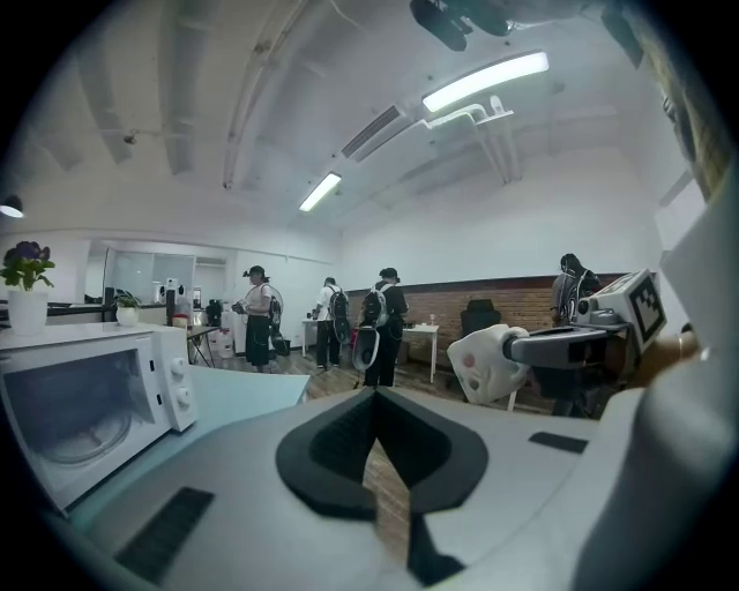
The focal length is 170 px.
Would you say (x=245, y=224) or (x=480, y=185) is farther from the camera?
(x=245, y=224)

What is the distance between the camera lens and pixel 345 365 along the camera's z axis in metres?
3.012

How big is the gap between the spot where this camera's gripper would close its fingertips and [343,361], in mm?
3365

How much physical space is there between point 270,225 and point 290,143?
1.790 metres

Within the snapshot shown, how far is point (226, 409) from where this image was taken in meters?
0.404

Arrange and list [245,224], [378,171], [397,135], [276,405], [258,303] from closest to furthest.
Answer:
[276,405] < [397,135] < [258,303] < [378,171] < [245,224]

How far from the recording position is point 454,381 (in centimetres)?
224.8

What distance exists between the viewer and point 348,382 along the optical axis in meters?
2.364

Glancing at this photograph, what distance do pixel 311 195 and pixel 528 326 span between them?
12.277 feet

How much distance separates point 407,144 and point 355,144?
63.6cm

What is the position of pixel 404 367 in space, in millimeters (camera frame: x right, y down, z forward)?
(581, 1262, 2937)

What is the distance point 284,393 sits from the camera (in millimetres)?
586

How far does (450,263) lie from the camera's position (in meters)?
2.513

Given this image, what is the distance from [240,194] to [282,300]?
2.412 metres

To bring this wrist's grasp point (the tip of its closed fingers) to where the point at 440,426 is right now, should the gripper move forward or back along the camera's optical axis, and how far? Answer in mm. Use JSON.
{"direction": "back", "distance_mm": 54}

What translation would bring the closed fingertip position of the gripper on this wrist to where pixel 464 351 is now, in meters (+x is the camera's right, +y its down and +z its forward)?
(0.111, 0.017, 0.092)

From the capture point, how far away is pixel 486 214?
6.844 ft

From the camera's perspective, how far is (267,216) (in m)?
3.193

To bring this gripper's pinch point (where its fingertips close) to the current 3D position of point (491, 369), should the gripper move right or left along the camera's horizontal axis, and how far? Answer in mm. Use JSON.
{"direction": "right", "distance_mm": 129}

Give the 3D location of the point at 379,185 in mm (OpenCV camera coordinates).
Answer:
(128, -1963, 2745)

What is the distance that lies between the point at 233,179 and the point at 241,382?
12.078ft

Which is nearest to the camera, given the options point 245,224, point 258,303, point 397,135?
point 397,135

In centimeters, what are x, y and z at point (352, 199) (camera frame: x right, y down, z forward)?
(-38.7, -196.8, 321.4)

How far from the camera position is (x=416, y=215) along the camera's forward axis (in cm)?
287.5

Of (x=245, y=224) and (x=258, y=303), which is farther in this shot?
(x=245, y=224)

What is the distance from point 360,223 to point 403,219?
1.183m

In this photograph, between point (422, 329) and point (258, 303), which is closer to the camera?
point (258, 303)
